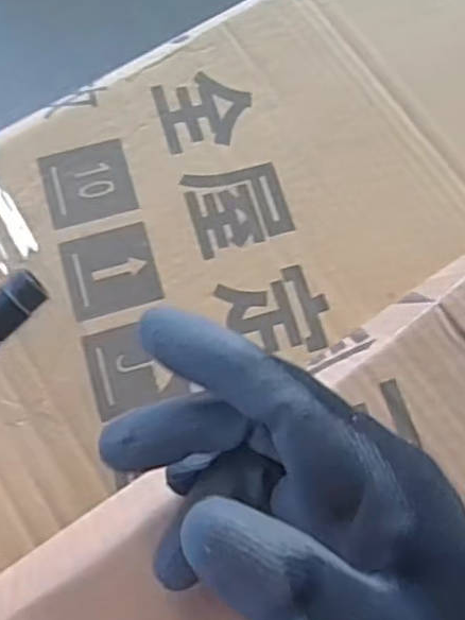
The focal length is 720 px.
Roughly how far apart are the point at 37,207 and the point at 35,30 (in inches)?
6.72

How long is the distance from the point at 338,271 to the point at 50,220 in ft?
0.477

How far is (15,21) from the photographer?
0.451 meters

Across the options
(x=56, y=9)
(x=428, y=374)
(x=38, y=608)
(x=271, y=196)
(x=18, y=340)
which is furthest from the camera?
(x=56, y=9)

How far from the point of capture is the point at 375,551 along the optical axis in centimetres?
19.9

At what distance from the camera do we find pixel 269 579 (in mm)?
178

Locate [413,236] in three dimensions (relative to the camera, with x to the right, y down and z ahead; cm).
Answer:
(9.1, -3.9, 37.2)

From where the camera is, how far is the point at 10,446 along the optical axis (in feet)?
1.060

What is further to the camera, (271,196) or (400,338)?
(271,196)

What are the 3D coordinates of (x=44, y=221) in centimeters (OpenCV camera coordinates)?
(-9.4, -4.5, 34.9)

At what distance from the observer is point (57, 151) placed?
360 mm

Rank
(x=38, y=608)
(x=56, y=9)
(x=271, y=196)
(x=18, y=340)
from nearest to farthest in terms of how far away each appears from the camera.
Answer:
(x=38, y=608), (x=18, y=340), (x=271, y=196), (x=56, y=9)

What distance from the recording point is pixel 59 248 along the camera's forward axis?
1.136 feet

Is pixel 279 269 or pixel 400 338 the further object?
pixel 279 269

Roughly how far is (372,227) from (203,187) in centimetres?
8.9

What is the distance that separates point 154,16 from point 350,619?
1.303 ft

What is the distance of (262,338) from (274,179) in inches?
3.30

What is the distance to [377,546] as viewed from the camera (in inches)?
7.82

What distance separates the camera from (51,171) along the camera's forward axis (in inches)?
14.01

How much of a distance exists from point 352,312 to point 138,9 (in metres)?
0.259

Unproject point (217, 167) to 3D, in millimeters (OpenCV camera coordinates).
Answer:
(-8, -74, 367)

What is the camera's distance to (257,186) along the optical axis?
0.368 m
